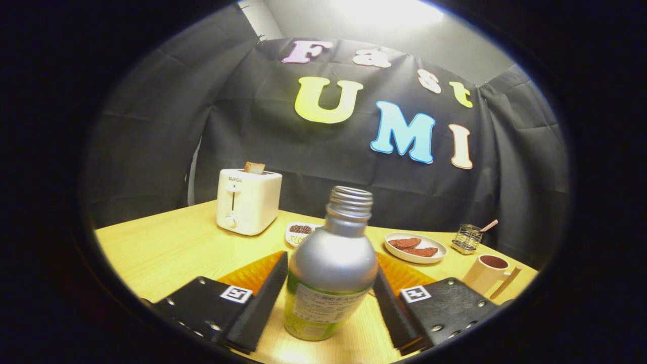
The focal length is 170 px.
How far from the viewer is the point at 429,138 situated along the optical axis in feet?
2.167

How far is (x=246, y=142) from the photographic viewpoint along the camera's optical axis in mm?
657

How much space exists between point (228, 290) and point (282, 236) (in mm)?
347

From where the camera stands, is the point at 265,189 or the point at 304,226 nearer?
the point at 265,189

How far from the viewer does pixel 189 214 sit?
348 mm

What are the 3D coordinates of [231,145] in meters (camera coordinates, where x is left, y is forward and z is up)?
(0.459, 0.656, 0.232)

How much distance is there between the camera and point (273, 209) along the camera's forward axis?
461 millimetres

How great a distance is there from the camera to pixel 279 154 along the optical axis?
66.6cm

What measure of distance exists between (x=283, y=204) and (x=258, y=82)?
723 millimetres

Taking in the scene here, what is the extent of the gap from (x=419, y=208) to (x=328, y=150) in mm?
516

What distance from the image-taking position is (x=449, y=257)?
14.19 inches

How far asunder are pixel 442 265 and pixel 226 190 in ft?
1.870

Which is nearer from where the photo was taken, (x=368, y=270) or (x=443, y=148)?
(x=368, y=270)

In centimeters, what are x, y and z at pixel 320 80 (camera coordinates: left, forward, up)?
(4.3, 62.5, 58.4)

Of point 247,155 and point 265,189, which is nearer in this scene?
point 265,189

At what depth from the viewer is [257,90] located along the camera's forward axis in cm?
62.4

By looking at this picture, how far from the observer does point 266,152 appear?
664 mm

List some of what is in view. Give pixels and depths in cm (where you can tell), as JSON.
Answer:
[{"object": "white plate", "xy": [415, 248], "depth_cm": 37.8}, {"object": "wooden table", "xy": [162, 247]}, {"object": "bottle", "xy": [331, 267], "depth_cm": 8.6}, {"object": "wire holder", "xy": [466, 238]}, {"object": "small dish", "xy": [299, 231], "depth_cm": 42.6}, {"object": "white toaster", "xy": [247, 201], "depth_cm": 32.9}]
